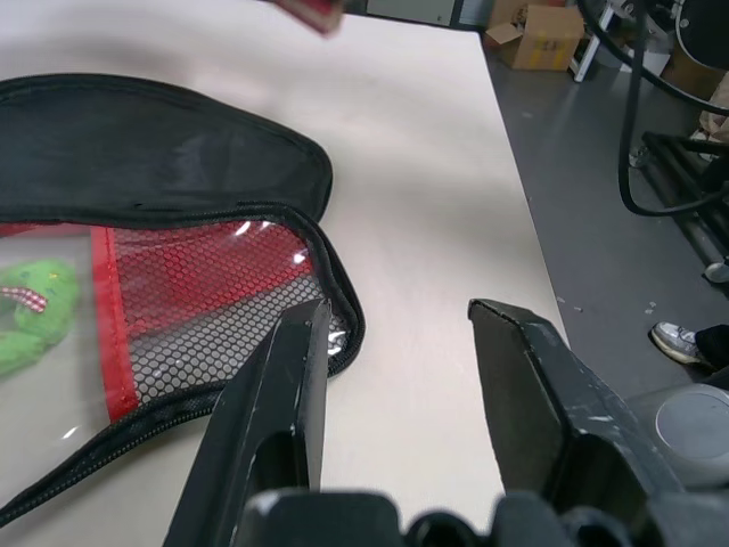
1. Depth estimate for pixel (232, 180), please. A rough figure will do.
300 millimeters.
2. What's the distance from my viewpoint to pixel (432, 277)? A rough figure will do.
271 millimeters.
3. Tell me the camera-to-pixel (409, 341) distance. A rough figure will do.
235 millimeters.
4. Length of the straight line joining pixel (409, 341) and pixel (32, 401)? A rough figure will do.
169 millimeters.
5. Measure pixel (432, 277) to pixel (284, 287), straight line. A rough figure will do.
88 millimeters.
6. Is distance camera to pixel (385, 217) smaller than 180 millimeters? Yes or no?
No.
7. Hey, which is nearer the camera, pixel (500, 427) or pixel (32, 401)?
Pixel (500, 427).
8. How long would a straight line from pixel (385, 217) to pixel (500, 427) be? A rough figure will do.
229 millimeters.
